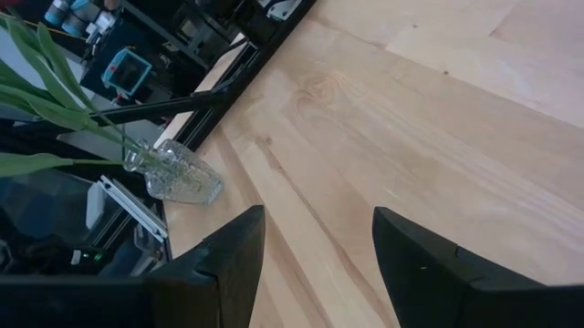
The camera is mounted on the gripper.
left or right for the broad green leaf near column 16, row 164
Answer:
left
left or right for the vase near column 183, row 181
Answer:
left
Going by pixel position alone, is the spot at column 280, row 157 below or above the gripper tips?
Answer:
above
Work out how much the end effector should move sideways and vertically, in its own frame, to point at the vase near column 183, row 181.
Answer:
left: 16.3 cm, down: 10.9 cm
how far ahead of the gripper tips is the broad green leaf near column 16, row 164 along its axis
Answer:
17.2 cm
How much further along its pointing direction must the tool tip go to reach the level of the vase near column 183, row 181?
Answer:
27.7 cm
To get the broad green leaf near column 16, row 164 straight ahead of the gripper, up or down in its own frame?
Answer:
down
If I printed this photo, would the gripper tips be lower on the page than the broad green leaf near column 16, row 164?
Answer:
yes
